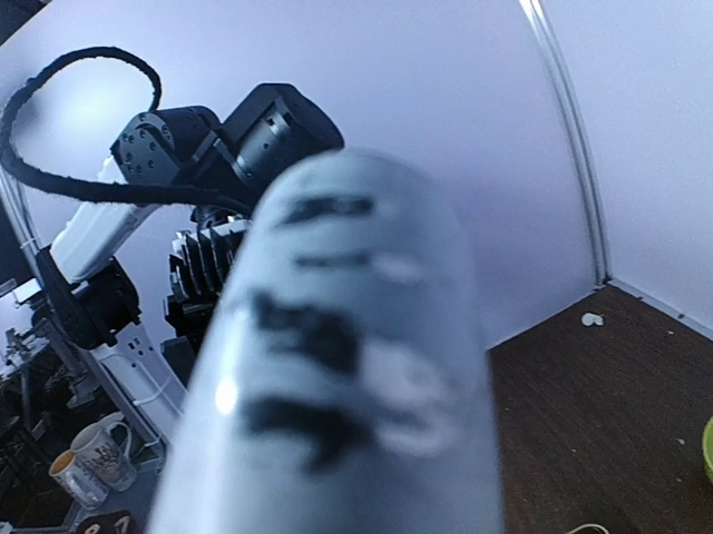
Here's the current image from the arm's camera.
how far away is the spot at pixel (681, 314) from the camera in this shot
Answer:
approx. 48.3cm
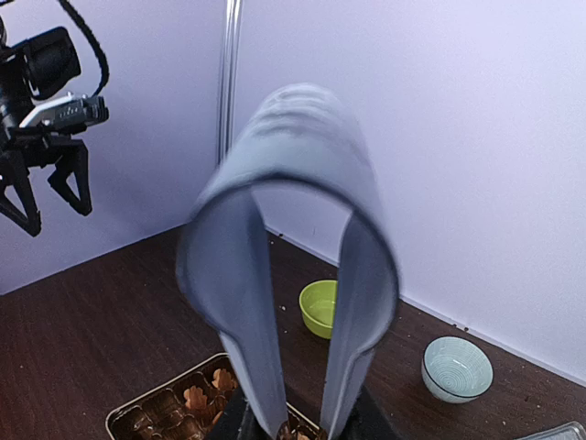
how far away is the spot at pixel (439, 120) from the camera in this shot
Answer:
approx. 46.8cm
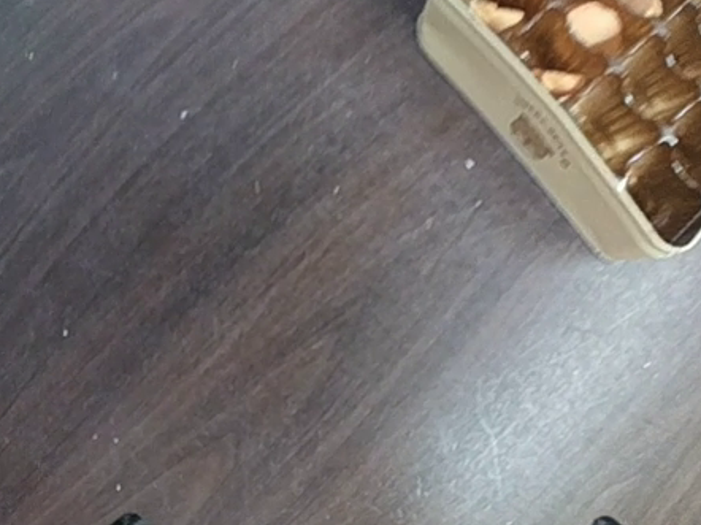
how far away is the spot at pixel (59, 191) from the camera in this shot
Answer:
approx. 25.7cm
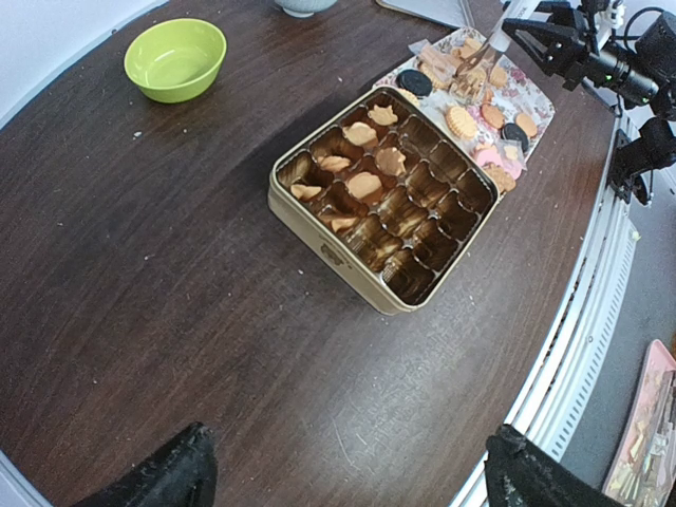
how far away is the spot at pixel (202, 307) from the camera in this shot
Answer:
approx. 30.9cm
